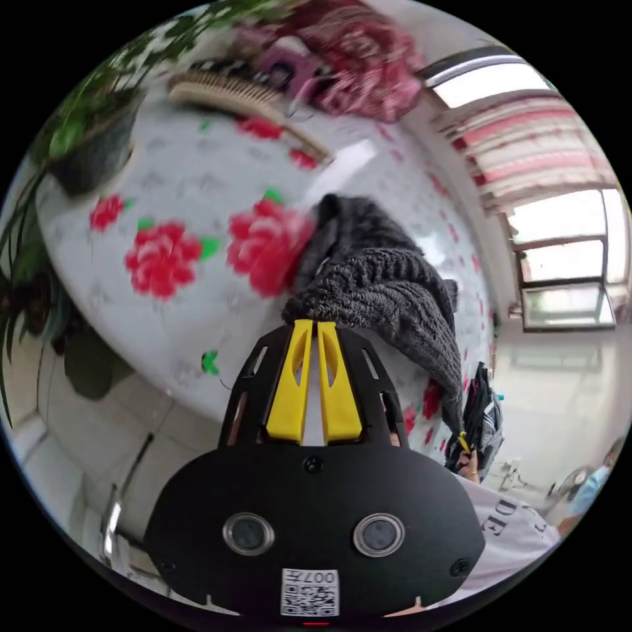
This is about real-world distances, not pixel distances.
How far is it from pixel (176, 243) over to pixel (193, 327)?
15.3cm
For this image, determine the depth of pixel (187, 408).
24.5cm
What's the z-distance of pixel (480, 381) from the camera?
111.2cm
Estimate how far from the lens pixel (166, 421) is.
22.2cm
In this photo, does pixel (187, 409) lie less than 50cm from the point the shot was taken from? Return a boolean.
True
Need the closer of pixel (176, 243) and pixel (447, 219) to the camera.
Pixel (176, 243)
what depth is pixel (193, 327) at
26.3cm
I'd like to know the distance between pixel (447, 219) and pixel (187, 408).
161.1cm
